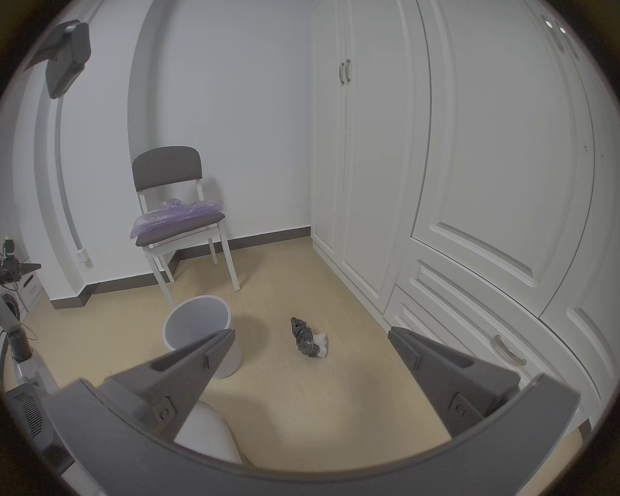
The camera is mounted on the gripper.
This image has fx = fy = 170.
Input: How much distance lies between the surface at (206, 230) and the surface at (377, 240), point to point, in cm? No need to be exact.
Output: Estimated: 71 cm.
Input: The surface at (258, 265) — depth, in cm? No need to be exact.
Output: That's 111 cm.
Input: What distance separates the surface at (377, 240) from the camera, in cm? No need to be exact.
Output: Estimated at 61 cm.
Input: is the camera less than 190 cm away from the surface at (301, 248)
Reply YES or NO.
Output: YES
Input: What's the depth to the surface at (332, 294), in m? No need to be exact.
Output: Its depth is about 0.88 m.
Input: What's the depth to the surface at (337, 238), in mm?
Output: About 899 mm.
